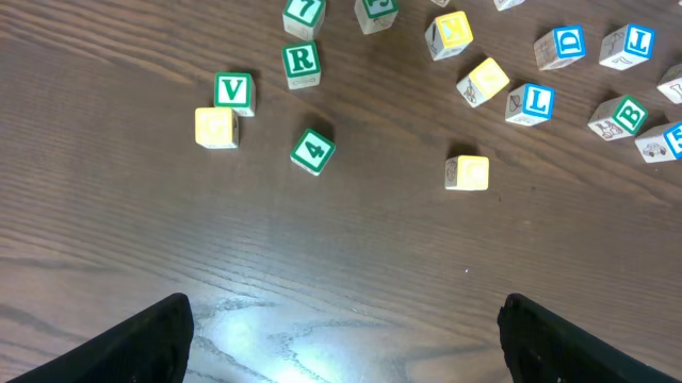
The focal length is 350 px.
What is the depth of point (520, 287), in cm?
34.7
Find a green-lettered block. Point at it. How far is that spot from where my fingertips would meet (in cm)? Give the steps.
Where the fingertips would meet: at (340, 314), depth ≈ 9.5 cm
Green-lettered block: at (313, 150), depth ≈ 30.0 cm
Ahead = object depth - fingertip depth = 30.0 - 9.5 = 20.5 cm
Right of the fingertips ≈ -2.5 cm
Down from the fingertips ≈ -6.9 cm
Distance = √(ahead² + right² + down²) = √(20.5² + (-2.5)² + (-6.9)²) = 21.8 cm
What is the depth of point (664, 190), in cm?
36.7
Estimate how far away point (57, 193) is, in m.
0.304
